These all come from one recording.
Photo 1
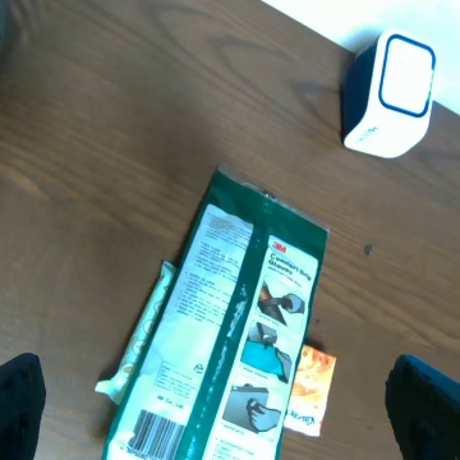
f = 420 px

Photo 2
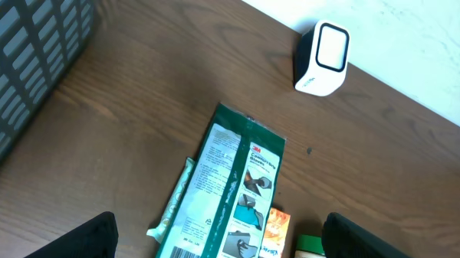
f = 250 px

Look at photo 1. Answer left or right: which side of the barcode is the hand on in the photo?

Right.

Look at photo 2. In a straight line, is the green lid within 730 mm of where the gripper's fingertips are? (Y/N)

Y.

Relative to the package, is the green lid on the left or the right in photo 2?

Right.

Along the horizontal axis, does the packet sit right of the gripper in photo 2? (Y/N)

Y.

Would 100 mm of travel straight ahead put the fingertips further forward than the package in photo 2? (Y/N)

N.

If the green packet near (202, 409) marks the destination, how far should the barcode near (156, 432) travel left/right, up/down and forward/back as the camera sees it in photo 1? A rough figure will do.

Right by 34 mm, up by 10 mm, forward by 16 mm.

